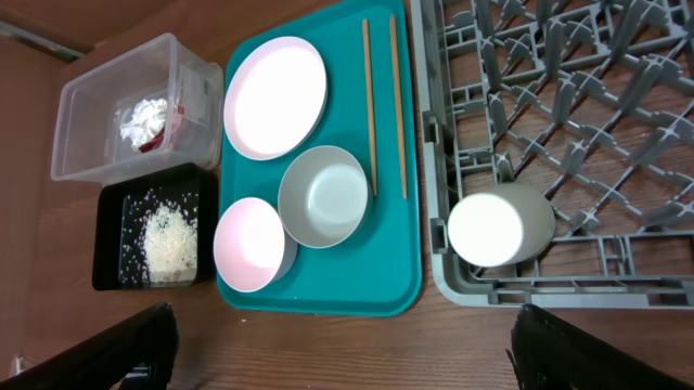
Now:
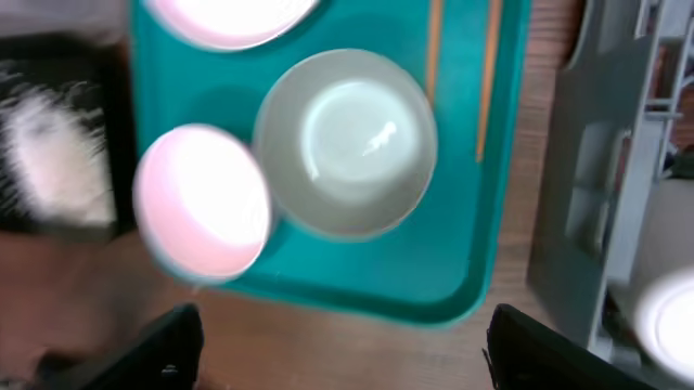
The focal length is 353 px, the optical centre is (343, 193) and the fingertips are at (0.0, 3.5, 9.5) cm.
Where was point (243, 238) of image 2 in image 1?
[269, 264]
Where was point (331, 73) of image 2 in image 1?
[318, 162]
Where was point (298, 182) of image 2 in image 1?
[305, 226]
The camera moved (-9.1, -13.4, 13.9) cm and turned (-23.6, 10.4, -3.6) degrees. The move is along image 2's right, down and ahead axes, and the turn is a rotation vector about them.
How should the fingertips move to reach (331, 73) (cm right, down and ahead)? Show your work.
Match in image 1: (318, 162)
Lens distortion: small
With the camera's turn undone = (318, 162) rotated by (23.6, -10.4, 3.6) degrees = (250, -8)
Shift in x = 250 - 331 = -81 px
Pixels from centre = 250 - 343 = -93 px
Depth = (focal length * move right - pixels from centre * move ahead) / shift = (353 * (-9.1) - (-93) * 13.9) / (-81) = (-3212.3 - (-1292.7)) / (-81) = -1919.6 / (-81) = 23.7 cm
Right of the camera = (x - centre x) * depth / focal length = (331 - 343) * 23.7 / 353 = -0.8 cm
Down from the camera = (y - centre y) * depth / focal length = (73 - 193) * 23.7 / 353 = -8.1 cm
Offset = (right, down, depth) - fingertips = (-0.8, -8.1, 23.7) - (0.0, 3.5, 9.5) = (-0.8, -11.6, 14.2) cm
Between the fingers? no
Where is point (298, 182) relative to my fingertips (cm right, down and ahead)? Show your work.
Match in image 1: (305, 226)
Lens distortion: small
With the camera's turn undone = (305, 226) rotated by (23.6, -10.4, 3.6) degrees = (236, 70)
Shift in y = 70 - 182 = -112 px
Pixels from centre = 70 - 193 = -123 px
Depth = (focal length * move down - pixels from centre * move ahead) / shift = (353 * (-13.4) - (-123) * 13.9) / (-112) = (-4730.2 - (-1709.7)) / (-112) = -3020.5 / (-112) = 27.0 cm
Right of the camera = (x - centre x) * depth / focal length = (298 - 343) * 27.0 / 353 = -3.4 cm
Down from the camera = (y - centre y) * depth / focal length = (182 - 193) * 27.0 / 353 = -0.8 cm
Offset = (right, down, depth) - fingertips = (-3.4, -0.8, 27.0) - (0.0, 3.5, 9.5) = (-3.4, -4.3, 17.5) cm
Between the fingers? no
